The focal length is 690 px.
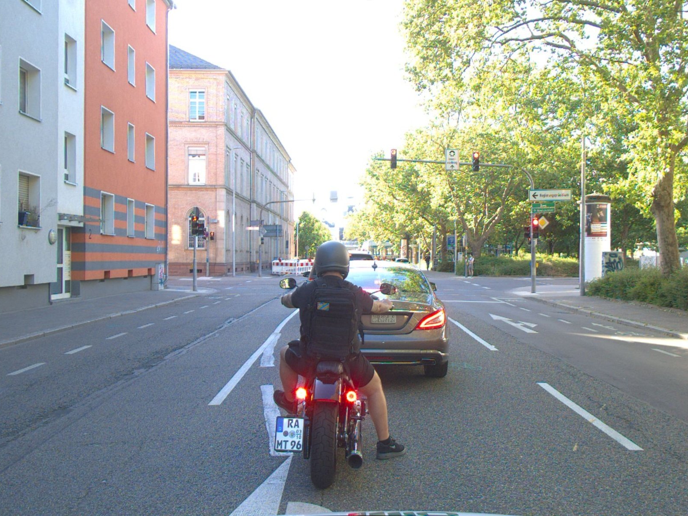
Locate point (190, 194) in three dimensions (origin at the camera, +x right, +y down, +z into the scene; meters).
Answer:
(-10.63, -4.20, 48.51)

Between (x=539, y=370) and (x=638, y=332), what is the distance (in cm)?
661

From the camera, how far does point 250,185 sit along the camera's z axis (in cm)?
6036

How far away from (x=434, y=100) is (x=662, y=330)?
9.77 m

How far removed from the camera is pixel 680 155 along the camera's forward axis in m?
22.2

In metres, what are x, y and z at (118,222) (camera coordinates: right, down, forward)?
(-8.06, -1.20, 25.06)

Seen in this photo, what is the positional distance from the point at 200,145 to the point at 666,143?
34302 millimetres

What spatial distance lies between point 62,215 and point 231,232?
30.9m

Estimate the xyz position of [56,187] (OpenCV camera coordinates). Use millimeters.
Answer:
(-8123, -1895, 19884)

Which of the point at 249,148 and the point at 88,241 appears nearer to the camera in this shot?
the point at 88,241

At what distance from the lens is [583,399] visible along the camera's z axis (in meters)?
7.54

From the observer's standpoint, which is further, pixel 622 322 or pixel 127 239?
pixel 127 239

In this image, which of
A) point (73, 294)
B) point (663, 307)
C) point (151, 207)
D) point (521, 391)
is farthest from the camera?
point (151, 207)

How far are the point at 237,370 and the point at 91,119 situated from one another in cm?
1581

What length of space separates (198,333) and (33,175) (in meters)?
7.67

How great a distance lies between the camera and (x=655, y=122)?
18.7 metres

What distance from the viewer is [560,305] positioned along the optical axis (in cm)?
2311

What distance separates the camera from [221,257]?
4840 cm

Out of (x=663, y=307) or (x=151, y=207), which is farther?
(x=151, y=207)

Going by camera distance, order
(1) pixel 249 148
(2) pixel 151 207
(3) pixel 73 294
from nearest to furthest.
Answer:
1. (3) pixel 73 294
2. (2) pixel 151 207
3. (1) pixel 249 148

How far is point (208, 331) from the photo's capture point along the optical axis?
14.6 metres

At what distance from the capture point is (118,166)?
986 inches

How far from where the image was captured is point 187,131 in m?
48.5
